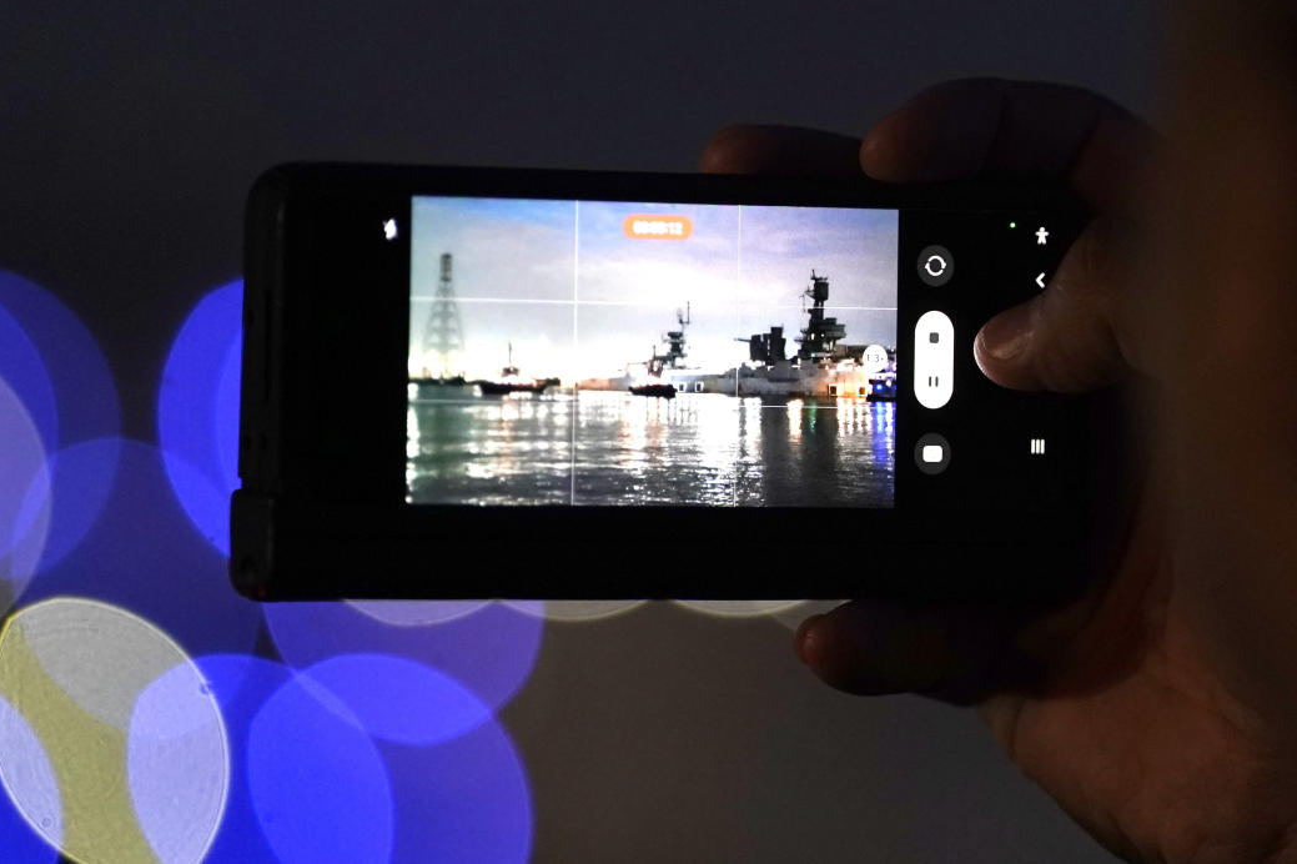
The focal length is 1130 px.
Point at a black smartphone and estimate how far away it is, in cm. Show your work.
Position in the image: (647, 387)
Endpoints: (244, 375), (1086, 406)
Span in pixels = √((1086 − 244)² + (406 − 375)²) = 843 px
Physical span ≈ 16.2 cm
Depth = focal length × physical span ÷ span in pixels = 1130 × 16.2 ÷ 843 = 21.7 cm
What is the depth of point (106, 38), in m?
0.28
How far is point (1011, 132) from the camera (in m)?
0.23
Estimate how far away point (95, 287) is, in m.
0.27
